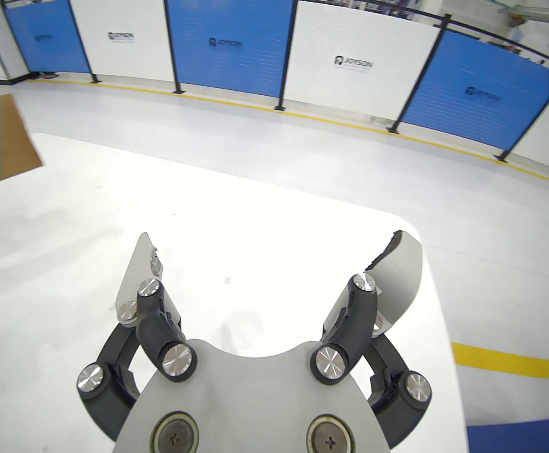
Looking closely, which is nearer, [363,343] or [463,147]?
[363,343]

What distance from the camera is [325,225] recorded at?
1.227 feet

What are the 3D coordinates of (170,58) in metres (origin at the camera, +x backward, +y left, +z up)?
(-2.352, 1.081, 1.912)

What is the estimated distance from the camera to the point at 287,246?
338mm

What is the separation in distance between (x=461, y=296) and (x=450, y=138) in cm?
224.2

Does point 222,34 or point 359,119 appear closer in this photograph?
point 222,34

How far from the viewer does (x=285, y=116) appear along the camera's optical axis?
7.684 feet

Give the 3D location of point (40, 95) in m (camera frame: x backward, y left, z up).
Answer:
(-2.254, 2.646, 1.484)

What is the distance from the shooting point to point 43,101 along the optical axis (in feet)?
7.034

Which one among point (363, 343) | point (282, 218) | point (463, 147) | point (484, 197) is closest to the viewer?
point (363, 343)

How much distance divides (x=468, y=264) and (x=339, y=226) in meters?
1.415

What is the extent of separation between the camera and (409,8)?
1683 mm

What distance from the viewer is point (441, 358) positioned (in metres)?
0.233

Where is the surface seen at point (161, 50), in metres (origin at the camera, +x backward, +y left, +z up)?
(-2.312, 1.184, 1.978)

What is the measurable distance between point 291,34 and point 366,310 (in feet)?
8.920

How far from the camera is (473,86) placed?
1921 mm

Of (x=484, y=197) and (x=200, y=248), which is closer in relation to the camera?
(x=200, y=248)

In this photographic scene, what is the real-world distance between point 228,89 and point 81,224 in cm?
266.7

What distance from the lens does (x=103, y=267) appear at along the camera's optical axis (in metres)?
0.290

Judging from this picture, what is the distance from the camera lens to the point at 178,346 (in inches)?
2.40

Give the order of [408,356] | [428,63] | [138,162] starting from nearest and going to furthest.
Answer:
[408,356]
[138,162]
[428,63]

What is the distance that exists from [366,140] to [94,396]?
255.2cm

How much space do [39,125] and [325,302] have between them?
9.117 ft
